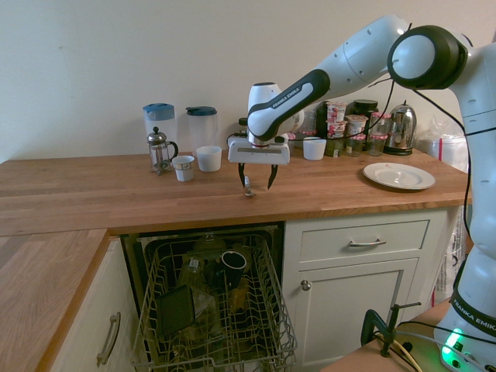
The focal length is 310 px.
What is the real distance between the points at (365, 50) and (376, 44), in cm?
2.2
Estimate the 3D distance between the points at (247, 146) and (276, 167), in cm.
11.9
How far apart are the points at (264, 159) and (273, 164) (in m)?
0.04
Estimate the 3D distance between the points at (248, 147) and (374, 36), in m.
0.48
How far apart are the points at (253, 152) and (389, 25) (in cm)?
51.3
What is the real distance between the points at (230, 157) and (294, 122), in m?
0.25
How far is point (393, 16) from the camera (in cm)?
60.3
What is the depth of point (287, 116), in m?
0.76
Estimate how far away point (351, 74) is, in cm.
66.9
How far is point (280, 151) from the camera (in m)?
0.99
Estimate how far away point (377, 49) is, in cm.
61.4
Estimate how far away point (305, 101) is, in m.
0.72
